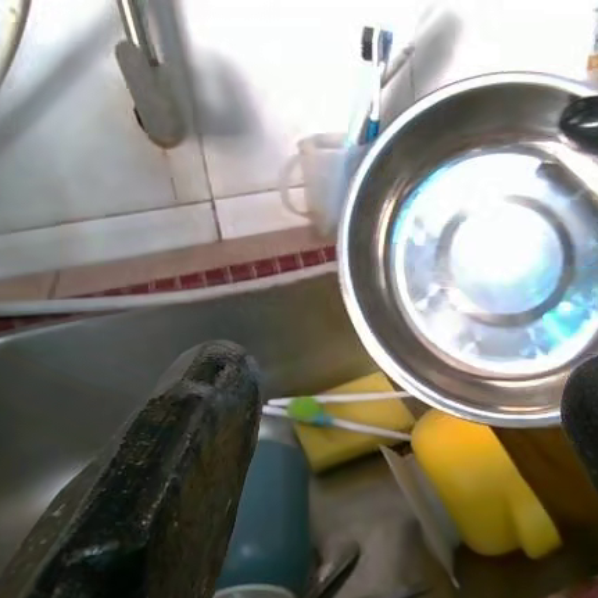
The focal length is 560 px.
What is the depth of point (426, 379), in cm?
23.6
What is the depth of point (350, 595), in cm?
36.7
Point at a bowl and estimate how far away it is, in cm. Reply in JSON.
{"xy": [504, 260], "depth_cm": 25.6}
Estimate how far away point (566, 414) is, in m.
0.10
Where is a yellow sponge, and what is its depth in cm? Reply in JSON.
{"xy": [329, 447], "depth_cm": 45.3}
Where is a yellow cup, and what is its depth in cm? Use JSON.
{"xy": [498, 514], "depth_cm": 32.5}
